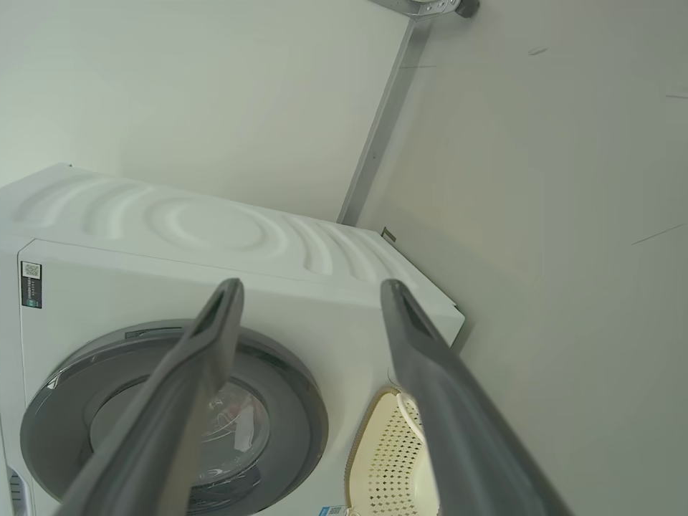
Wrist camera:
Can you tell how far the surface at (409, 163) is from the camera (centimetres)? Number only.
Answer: 97
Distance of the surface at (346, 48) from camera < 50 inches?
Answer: Yes
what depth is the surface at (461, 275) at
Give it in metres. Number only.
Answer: 0.71
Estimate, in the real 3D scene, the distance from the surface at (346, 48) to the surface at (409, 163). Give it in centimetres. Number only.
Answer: 32
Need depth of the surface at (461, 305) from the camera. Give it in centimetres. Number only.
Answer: 69
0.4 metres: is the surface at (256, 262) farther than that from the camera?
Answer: Yes
